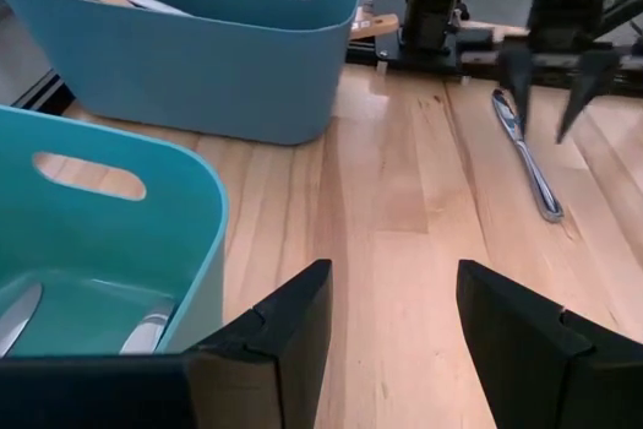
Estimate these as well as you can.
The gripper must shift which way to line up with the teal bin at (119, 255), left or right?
Left, as far as I can tell.

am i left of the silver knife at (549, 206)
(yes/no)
yes

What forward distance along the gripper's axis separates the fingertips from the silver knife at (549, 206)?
It's 23.9 cm.

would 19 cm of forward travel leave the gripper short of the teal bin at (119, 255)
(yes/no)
no

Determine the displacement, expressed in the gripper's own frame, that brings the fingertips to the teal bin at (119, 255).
The fingertips will meet the teal bin at (119, 255) after a gripper-frame move of 15.5 cm left, 4.9 cm down and 11.6 cm forward.

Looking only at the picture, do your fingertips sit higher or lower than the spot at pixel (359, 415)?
In the picture, the fingertips appear higher than the spot at pixel (359, 415).

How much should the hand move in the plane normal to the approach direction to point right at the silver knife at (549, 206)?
The gripper should go 15.8 cm right and 6.0 cm down.

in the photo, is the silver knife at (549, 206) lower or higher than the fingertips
In the photo, the silver knife at (549, 206) appears higher than the fingertips.

